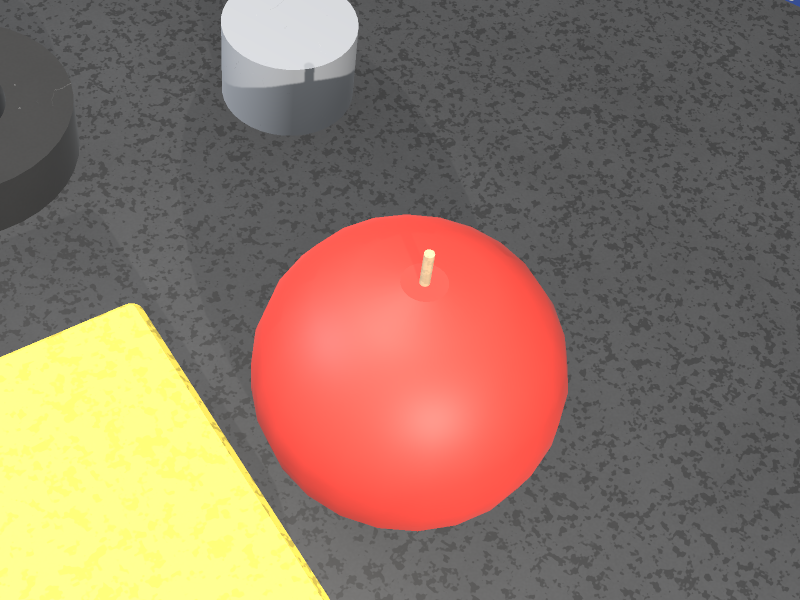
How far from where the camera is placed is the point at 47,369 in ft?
1.102

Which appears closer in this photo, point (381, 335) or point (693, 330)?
point (381, 335)

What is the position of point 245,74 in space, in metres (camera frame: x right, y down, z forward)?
(-0.047, -0.068, 0.418)

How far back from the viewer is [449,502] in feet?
1.036

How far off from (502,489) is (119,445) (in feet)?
0.296

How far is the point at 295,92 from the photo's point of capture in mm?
419

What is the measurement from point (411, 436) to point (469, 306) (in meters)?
0.032

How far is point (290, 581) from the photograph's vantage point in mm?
308

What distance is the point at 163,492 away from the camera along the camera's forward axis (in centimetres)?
31.9

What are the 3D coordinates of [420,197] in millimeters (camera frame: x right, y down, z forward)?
(6, -31, 423)

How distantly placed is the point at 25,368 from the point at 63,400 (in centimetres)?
1.3

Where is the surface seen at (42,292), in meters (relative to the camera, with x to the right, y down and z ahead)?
(-0.100, -0.002, 0.388)

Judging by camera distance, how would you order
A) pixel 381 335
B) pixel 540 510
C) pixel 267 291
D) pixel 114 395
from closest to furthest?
pixel 381 335 → pixel 114 395 → pixel 540 510 → pixel 267 291

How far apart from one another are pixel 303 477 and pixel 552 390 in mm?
61

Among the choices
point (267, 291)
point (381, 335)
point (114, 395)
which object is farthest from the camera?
point (267, 291)

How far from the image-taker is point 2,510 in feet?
1.024

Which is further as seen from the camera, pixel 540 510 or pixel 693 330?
pixel 693 330

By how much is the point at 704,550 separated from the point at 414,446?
0.321 ft

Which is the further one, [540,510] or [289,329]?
[540,510]

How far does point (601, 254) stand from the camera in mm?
416

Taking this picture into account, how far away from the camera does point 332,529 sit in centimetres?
35.2

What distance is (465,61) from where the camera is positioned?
0.461 m

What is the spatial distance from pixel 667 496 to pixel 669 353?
4.7 cm
